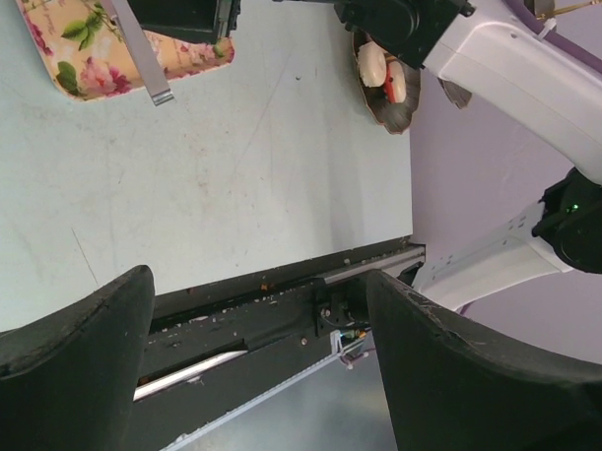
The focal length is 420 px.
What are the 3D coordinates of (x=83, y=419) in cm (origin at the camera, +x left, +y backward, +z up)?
(4.8, -8.8, -4.3)

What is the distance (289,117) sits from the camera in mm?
568

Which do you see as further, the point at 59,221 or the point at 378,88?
the point at 378,88

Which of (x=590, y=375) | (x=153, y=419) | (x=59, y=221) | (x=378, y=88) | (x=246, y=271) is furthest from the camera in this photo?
(x=378, y=88)

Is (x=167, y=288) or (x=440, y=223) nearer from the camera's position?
(x=167, y=288)

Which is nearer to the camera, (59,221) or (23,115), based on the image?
(23,115)

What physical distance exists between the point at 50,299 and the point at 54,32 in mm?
217

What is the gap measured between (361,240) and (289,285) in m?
0.20

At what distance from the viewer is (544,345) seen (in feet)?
2.68

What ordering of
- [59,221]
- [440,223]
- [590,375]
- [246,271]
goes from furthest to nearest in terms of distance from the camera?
[440,223] → [246,271] → [59,221] → [590,375]

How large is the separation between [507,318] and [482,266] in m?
0.45

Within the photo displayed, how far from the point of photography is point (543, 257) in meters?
0.42

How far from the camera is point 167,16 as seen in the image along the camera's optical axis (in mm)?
324

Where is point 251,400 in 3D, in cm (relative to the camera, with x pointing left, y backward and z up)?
(6.0, -50.8, -21.3)

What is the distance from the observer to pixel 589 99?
31.9 centimetres

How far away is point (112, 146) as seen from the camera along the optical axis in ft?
1.21

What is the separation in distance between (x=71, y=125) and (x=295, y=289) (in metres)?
0.35

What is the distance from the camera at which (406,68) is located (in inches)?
30.30

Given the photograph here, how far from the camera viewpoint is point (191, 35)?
1.122ft

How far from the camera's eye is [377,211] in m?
0.77

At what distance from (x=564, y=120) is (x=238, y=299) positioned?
36.5cm

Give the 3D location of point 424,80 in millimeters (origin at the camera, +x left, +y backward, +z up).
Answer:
(-254, -904, 302)

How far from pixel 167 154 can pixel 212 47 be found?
0.13 metres
